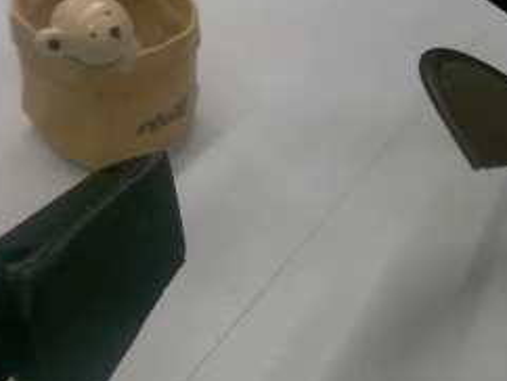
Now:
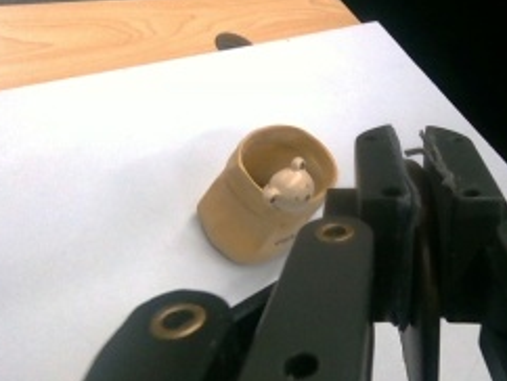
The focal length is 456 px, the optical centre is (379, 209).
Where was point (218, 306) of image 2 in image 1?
on the gripper
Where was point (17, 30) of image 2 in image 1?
out of view
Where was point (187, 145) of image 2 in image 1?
hidden
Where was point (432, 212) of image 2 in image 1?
moved
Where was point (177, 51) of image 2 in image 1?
out of view
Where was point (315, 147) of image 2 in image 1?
out of view
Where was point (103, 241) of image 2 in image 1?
out of view
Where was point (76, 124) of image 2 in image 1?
out of view
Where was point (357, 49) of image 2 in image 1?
out of view
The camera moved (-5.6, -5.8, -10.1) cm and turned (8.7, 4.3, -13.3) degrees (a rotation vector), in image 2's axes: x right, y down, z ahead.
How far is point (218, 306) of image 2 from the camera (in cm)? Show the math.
In image 1: it moves with the camera, so can't triangulate
Depth by eye ≈ 6.5 cm
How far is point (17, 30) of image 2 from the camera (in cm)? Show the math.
In image 1: out of view, so can't triangulate
Depth by eye ≈ 36.5 cm
